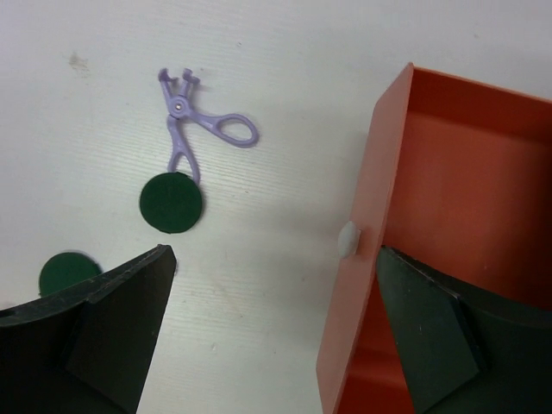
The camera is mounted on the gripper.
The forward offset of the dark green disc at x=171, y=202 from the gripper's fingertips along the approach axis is 10.7 centimetres.
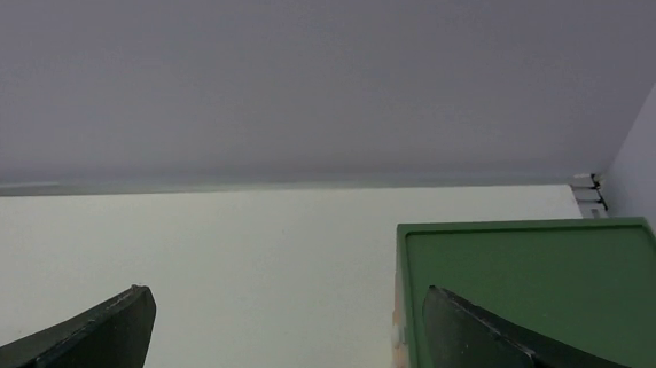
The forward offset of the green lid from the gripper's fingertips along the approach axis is 11.1 centimetres.
